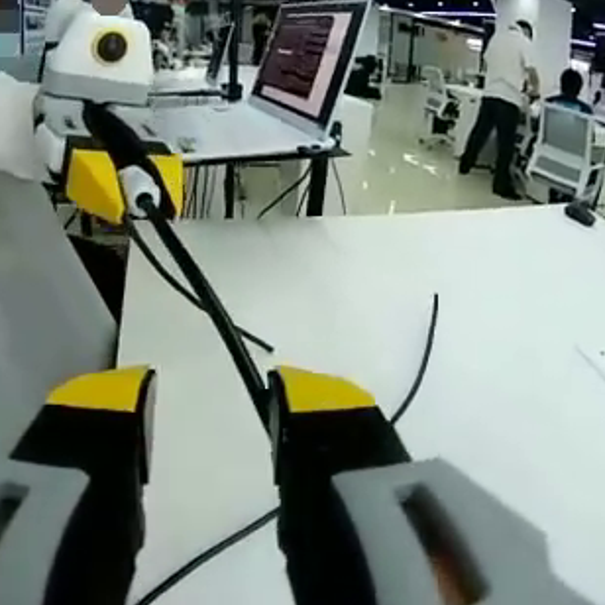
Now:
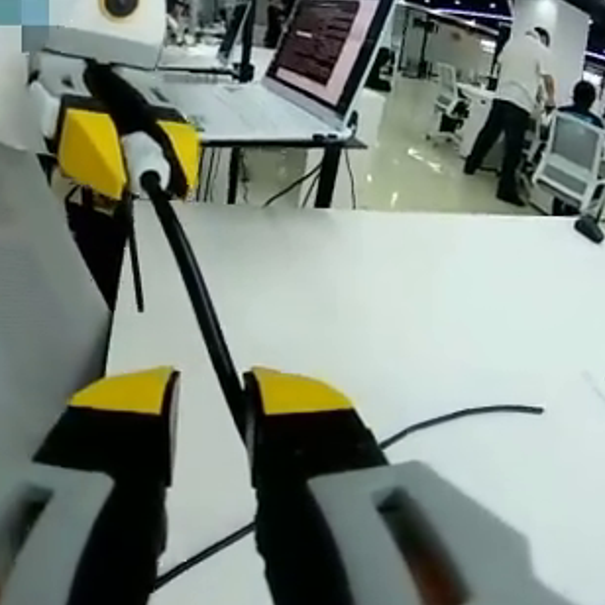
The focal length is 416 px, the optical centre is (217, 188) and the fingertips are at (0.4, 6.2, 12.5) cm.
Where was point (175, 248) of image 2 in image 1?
[182, 262]
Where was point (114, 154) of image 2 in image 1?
[113, 185]
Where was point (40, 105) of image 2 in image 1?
[46, 144]
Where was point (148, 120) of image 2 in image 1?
[140, 155]
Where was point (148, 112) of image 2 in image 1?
[140, 148]
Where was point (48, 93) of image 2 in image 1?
[53, 134]
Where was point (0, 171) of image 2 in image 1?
[9, 198]
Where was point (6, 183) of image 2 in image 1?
[15, 209]
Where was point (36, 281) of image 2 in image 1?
[47, 298]
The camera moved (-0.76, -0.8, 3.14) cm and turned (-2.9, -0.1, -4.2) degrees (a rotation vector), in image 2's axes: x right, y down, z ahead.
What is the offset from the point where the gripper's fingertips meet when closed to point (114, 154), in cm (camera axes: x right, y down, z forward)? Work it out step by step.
In image 1: (113, 185)
Lens distortion: small
With the camera's turn undone = (113, 185) rotated by (2.9, 0.1, 4.2) degrees = (115, 156)
Parallax in y = 156 - 154 = 2 px, too small to triangulate
Estimated depth ≈ 17.0 cm
Right of the camera = (x - centre x) · depth / focal length = (114 - 217) · 17.0 / 416 = -4.2 cm
Down from the camera = (y - centre y) · depth / focal length = (154 - 188) · 17.0 / 416 = -1.4 cm
Offset = (right, down, depth) - fingertips = (-4.2, -1.4, 17.0) - (0.4, 6.2, 12.5) = (-4.6, -7.6, 4.5) cm
Between the fingers? no
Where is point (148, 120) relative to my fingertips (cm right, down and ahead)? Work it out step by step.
In image 1: (140, 155)
Lens distortion: small
With the camera's turn undone = (140, 155) rotated by (2.9, 0.1, 4.2) degrees = (144, 128)
Parallax in y = 128 - 120 = 8 px, too small to triangulate
Estimated depth ≈ 19.2 cm
Right of the camera = (x - centre x) · depth / focal length = (148 - 217) · 19.2 / 416 = -3.2 cm
Down from the camera = (y - centre y) · depth / focal length = (120 - 188) · 19.2 / 416 = -3.1 cm
Offset = (right, down, depth) - fingertips = (-3.2, -3.1, 19.2) - (0.4, 6.2, 12.5) = (-3.6, -9.3, 6.7) cm
Between the fingers? no
